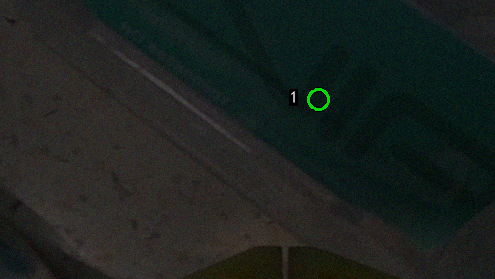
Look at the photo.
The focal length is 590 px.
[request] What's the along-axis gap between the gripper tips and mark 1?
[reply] 0.7 in
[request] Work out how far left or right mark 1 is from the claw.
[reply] right 0.2 in
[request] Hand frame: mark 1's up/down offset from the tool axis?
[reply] up 0.9 in
